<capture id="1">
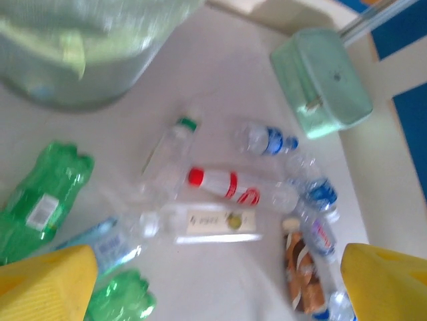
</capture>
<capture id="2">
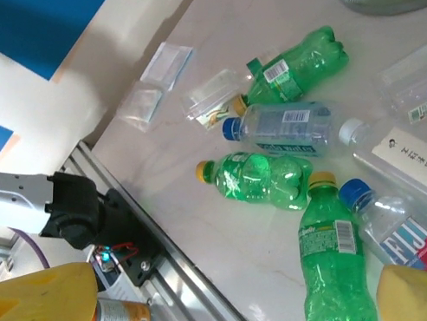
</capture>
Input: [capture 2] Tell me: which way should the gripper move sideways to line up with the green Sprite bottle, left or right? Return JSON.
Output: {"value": "right"}
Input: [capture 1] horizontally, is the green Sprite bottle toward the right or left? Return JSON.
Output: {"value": "left"}
